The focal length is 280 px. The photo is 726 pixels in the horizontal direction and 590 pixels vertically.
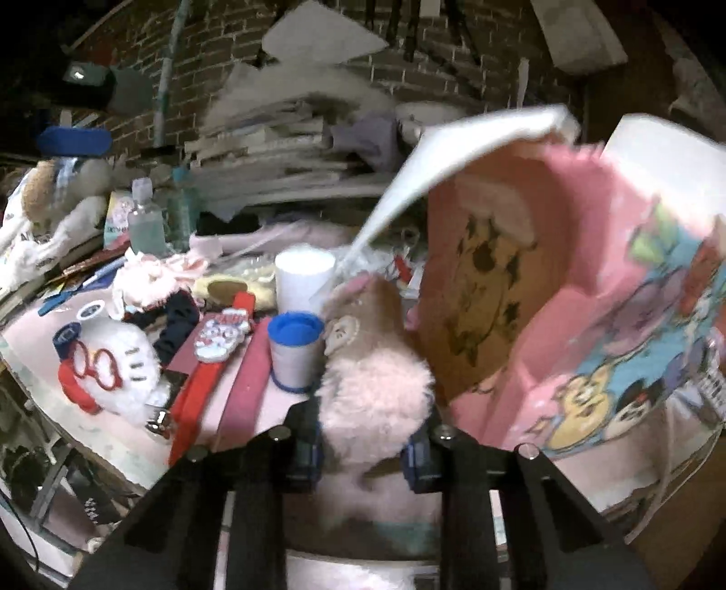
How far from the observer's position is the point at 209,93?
51.1 centimetres

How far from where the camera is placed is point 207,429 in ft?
0.368

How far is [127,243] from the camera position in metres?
0.281

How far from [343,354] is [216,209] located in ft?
0.973

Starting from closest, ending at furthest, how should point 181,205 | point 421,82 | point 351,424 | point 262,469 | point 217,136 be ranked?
point 262,469
point 351,424
point 181,205
point 217,136
point 421,82

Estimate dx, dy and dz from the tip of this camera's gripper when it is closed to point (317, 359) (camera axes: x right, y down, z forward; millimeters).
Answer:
(-24, -10, 7)

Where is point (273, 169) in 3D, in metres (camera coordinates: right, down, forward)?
(-0.121, -0.186, 0.329)

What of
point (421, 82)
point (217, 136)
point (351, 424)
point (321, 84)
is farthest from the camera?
point (421, 82)

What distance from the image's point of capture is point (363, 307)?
134 mm

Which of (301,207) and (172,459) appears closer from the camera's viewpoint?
(172,459)

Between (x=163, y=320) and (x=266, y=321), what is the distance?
0.284 ft

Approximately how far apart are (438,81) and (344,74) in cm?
25.2

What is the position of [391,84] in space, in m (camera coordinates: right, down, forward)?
(0.068, -0.531, 0.503)

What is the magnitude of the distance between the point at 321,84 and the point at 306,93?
3.5 centimetres

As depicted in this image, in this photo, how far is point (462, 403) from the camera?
0.118 metres

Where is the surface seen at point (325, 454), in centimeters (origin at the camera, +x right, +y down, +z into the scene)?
(-1.3, 5.0, 8.5)

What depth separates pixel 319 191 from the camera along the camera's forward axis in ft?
1.016

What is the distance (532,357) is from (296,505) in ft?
0.336

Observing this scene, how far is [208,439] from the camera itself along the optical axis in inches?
4.22

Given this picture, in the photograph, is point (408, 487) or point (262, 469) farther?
point (408, 487)

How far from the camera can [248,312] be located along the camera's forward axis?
16.7 cm

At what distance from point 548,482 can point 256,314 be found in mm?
206

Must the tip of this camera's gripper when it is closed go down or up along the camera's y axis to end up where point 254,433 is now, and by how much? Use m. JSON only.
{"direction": "down", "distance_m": 0.020}

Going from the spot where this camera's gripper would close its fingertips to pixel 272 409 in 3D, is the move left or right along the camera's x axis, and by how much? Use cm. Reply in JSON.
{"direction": "left", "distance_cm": 4.8}

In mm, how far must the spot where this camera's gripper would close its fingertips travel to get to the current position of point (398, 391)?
43

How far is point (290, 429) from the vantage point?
80mm

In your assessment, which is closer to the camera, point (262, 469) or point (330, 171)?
point (262, 469)
